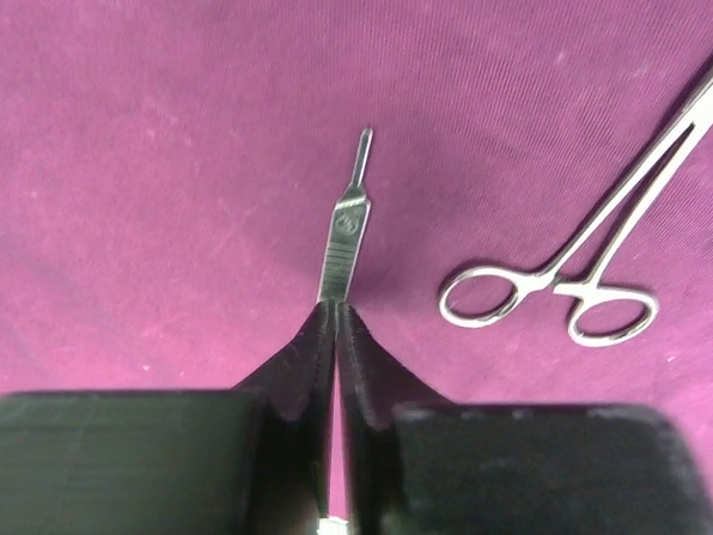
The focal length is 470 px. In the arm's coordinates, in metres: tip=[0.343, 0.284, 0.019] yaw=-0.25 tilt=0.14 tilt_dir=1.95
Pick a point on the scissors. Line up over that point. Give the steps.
Scissors: at (684, 131)
Where the gripper would land: (336, 301)
Error right in the picture: about 0.075 m
Error up in the picture: about 0.067 m
Picture right, in the arm's axes = (cos(yaw), sin(yaw)) = (cos(-0.25), sin(-0.25)) = (0.969, -0.247)
Picture up, in the arm's axes = (-sin(yaw), cos(yaw)) = (0.247, 0.969)
Move = error right * picture right + error up * picture up = 0.075 * (0.969, -0.247) + 0.067 * (0.247, 0.969) = (0.089, 0.046) m
Goal = tip + move = (0.343, 0.284) + (0.089, 0.046) = (0.432, 0.330) m
Distance to move = sqrt(0.089^2 + 0.046^2) = 0.100 m
Lined up before the move (within 0.02 m)? 0.100 >= 0.02, so no
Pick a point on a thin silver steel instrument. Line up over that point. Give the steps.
Thin silver steel instrument: at (352, 206)
Where the gripper would land: (336, 301)
Error right in the picture: about 0.005 m
Error up in the picture: about 0.041 m
Picture right, in the arm's axes = (cos(yaw), sin(yaw)) = (cos(-0.25), sin(-0.25)) = (0.969, -0.247)
Picture up, in the arm's axes = (-sin(yaw), cos(yaw)) = (0.247, 0.969)
Move = error right * picture right + error up * picture up = 0.005 * (0.969, -0.247) + 0.041 * (0.247, 0.969) = (0.015, 0.038) m
Goal = tip + move = (0.343, 0.284) + (0.015, 0.038) = (0.358, 0.322) m
Distance to move = sqrt(0.015^2 + 0.038^2) = 0.041 m
Lined up before the move (within 0.02 m)? 0.041 >= 0.02, so no
